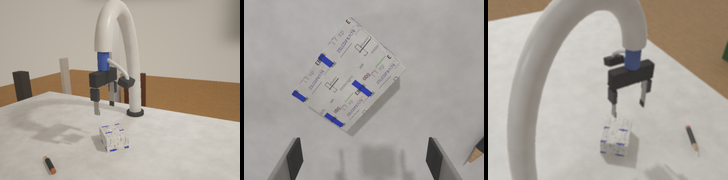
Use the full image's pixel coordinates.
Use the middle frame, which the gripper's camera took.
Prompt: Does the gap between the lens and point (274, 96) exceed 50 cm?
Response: no

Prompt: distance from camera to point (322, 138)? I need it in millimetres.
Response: 300 mm

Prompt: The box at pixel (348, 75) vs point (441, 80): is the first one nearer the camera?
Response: yes

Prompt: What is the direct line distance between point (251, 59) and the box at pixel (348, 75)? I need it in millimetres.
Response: 151 mm

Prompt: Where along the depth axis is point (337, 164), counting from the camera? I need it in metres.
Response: 0.322 m

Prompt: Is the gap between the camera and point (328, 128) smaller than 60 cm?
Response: yes

